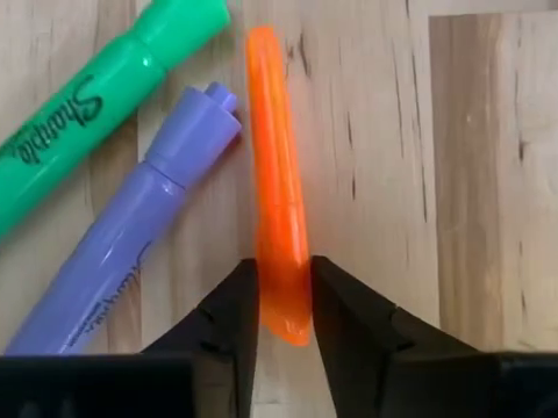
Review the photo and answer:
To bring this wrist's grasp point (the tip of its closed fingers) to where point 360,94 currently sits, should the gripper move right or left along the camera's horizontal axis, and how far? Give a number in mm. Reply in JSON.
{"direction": "right", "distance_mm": 22}

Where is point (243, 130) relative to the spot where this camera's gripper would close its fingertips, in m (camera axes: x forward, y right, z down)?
(0.002, -0.012, -0.042)

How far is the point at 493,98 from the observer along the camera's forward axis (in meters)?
0.107

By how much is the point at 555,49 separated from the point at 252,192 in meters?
0.090

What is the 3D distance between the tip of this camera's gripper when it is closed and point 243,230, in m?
0.017

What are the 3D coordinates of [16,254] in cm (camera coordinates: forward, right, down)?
(10.4, -7.7, 1.3)

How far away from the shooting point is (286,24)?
0.354 ft

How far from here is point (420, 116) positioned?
0.352 feet

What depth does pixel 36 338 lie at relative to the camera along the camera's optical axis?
0.094 m

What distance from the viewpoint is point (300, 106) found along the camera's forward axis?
108mm

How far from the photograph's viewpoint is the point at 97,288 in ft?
0.318

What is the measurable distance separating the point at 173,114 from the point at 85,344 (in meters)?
0.068

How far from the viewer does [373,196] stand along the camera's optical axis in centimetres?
10.8

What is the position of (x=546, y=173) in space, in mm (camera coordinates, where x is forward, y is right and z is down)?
(108, 72, -10)

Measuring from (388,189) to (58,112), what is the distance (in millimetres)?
92

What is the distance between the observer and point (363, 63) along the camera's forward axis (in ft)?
0.352

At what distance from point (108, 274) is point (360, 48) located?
0.093 metres

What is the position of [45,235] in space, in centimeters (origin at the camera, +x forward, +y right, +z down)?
(10.5, -6.8, 0.8)

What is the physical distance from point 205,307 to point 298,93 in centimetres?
6.5

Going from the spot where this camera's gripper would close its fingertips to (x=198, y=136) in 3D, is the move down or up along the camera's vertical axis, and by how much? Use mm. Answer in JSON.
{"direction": "up", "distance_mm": 39}

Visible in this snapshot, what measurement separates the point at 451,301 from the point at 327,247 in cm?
3.7

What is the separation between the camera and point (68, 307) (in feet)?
0.312
